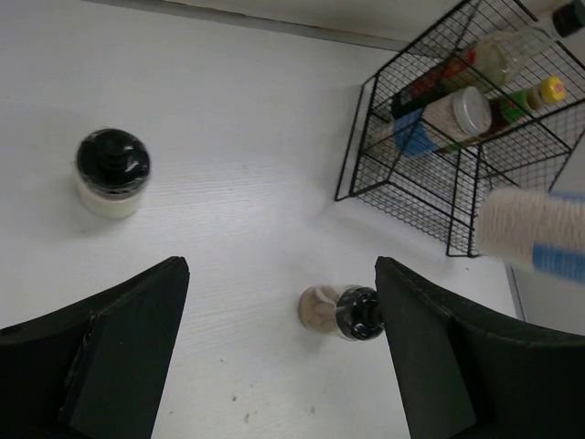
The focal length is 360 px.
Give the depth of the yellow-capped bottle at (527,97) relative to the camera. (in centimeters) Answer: 46.3
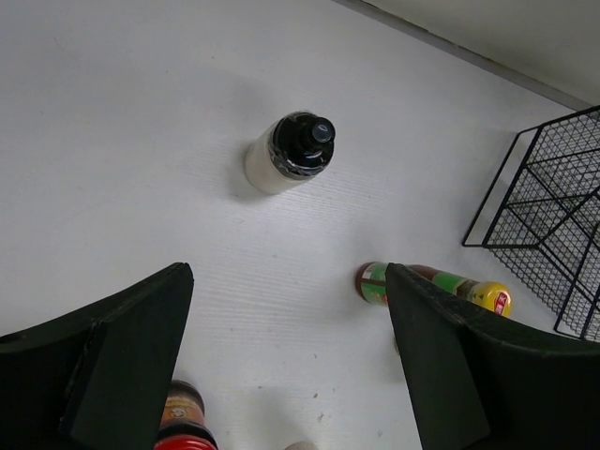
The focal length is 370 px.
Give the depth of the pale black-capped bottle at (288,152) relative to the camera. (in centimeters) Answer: 31.5
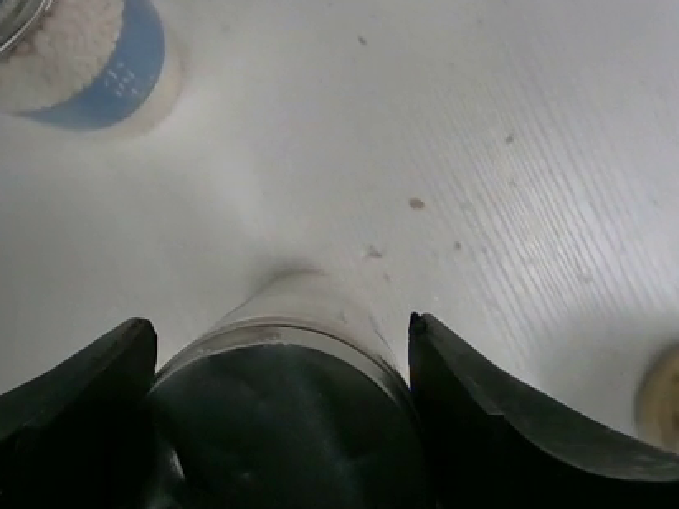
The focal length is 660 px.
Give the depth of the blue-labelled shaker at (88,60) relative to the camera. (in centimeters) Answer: 17.0
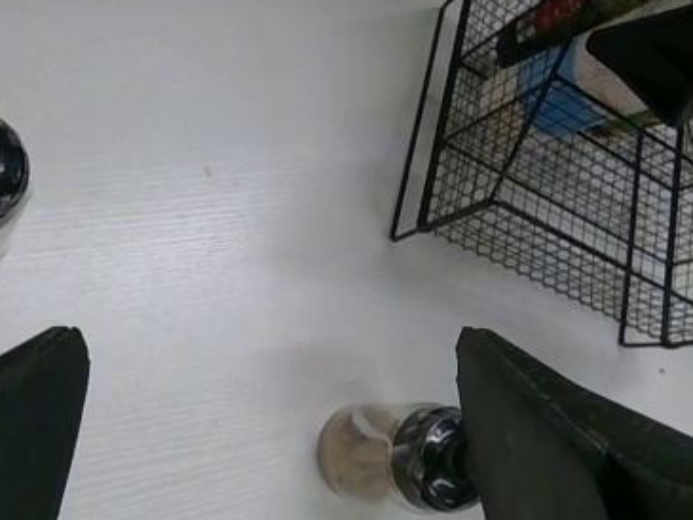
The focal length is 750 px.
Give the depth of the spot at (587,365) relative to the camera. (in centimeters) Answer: 62.8
